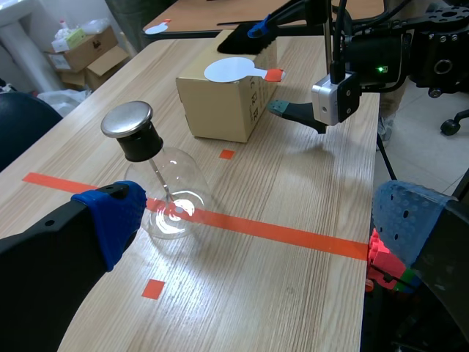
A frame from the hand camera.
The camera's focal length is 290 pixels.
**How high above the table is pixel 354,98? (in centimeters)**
12.2

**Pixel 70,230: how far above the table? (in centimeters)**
23.3

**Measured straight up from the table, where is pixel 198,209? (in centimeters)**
2.5

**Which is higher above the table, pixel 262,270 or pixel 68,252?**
pixel 68,252

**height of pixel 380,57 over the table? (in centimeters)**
14.5

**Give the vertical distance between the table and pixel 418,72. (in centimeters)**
12.7

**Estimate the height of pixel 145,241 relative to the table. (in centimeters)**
0.0

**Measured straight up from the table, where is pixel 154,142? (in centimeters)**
12.5

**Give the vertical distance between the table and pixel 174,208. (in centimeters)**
4.9

